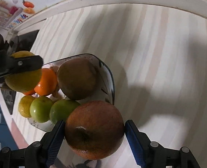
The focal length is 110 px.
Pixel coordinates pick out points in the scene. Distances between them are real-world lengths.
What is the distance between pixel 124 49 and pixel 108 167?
209mm

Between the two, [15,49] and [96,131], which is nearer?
[96,131]

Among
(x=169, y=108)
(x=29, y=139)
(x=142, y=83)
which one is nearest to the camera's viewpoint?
(x=169, y=108)

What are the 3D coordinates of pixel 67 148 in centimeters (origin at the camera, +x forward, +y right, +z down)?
(20.6, -7.5, 13.7)

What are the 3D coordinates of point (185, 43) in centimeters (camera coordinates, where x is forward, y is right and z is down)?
(14.5, 13.8, -7.0)

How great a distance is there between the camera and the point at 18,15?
400mm

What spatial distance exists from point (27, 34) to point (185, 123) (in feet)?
2.246

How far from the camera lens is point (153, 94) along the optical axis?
158 millimetres

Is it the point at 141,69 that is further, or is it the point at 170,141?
the point at 141,69

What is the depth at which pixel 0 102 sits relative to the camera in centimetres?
52.6

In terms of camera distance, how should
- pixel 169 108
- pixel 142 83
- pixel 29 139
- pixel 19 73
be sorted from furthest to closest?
pixel 29 139, pixel 142 83, pixel 169 108, pixel 19 73

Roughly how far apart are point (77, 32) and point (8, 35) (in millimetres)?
1057

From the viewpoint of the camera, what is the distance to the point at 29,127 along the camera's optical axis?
0.948ft

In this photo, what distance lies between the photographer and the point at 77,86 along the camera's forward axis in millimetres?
151

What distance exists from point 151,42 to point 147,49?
16 mm

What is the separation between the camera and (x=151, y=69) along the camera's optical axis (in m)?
0.167

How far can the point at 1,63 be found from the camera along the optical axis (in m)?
0.067

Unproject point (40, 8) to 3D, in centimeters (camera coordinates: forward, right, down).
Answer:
(33.2, -24.3, -31.2)

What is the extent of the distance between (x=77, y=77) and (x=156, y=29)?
0.528 feet

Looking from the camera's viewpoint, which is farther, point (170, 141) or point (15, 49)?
point (15, 49)

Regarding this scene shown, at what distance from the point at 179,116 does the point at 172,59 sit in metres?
0.085

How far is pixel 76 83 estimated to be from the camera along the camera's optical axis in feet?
0.492

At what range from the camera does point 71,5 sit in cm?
28.1
